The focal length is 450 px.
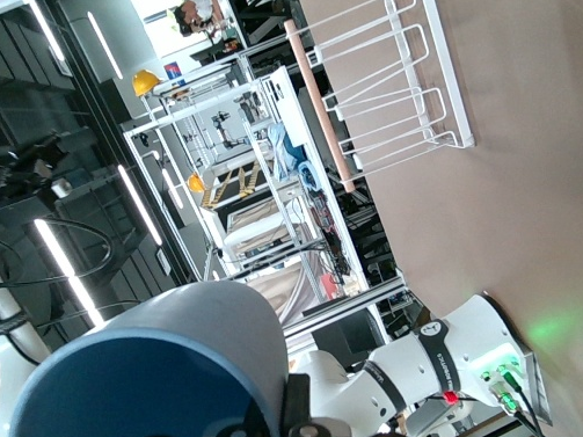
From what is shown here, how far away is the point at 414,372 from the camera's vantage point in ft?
2.54

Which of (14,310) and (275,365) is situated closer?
(275,365)

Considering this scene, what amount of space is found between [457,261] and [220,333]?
86.5 centimetres

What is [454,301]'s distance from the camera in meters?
1.05

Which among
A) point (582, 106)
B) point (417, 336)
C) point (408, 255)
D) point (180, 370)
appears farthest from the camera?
point (408, 255)

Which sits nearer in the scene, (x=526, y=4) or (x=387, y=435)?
(x=387, y=435)

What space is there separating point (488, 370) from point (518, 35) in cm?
56.8

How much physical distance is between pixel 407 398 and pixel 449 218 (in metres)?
0.34

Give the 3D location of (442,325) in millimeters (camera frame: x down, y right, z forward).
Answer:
(200, 282, 818)

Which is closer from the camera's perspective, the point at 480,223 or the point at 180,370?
the point at 180,370

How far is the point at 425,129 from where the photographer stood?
753 mm

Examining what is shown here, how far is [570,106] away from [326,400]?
1.907 ft

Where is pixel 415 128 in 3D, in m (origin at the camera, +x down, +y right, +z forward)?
(-0.166, 0.229, 0.821)

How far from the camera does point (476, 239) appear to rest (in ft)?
2.51

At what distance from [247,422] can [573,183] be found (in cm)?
45.6

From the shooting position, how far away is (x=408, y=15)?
668mm

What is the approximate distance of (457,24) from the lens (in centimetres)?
54.9

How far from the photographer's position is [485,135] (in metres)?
0.59

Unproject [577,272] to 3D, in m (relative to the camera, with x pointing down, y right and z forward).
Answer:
(0.064, 0.336, 0.505)

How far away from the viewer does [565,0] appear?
369 millimetres

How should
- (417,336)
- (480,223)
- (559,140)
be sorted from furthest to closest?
(417,336) → (480,223) → (559,140)

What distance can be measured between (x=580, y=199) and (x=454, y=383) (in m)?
0.45

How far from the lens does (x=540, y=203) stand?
1.722 ft
